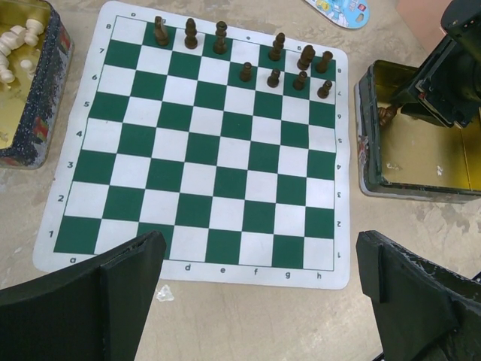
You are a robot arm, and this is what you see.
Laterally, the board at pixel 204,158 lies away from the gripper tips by 8 cm left.
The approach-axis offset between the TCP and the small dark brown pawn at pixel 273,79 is 30 cm.
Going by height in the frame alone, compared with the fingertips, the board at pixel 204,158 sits higher.
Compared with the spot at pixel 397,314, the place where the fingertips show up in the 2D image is higher.
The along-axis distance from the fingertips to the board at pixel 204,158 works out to 20 cm.
